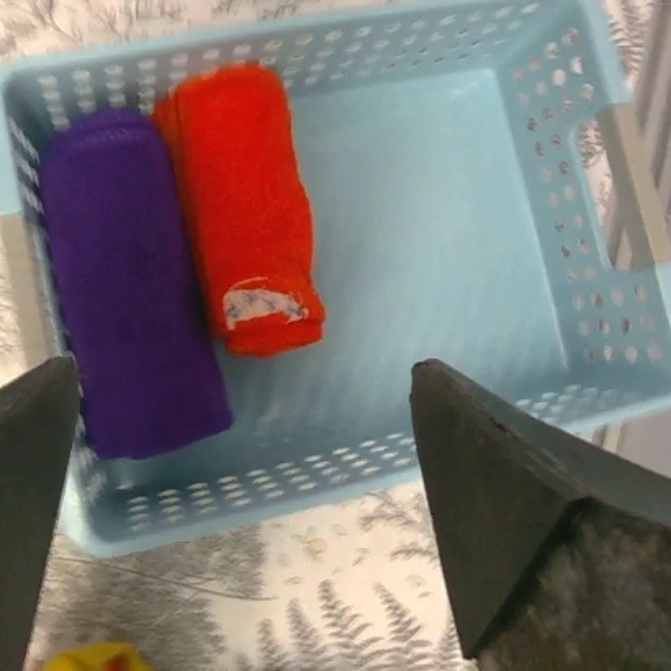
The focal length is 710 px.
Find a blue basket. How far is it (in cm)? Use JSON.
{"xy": [450, 89], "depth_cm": 41.4}
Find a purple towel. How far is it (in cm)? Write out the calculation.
Position in the image: (156, 408)
Endpoints: (85, 118), (165, 451)
Size in the image = sqrt((165 - 85)^2 + (451 - 118)^2) = 342 px
True size ≈ 14.9 cm
Distance from the camera = focal length * true size / size in the image = 710 * 14.9 / 342 = 30.9 cm
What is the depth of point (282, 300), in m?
0.320
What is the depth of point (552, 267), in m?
0.404
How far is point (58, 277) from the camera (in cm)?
31.4
